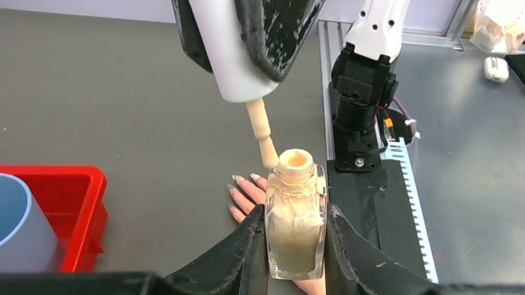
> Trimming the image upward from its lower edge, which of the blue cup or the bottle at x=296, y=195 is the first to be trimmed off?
the blue cup
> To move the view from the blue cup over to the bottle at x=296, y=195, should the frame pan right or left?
right
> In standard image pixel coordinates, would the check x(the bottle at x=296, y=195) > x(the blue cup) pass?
yes
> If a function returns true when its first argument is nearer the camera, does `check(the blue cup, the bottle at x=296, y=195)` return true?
no
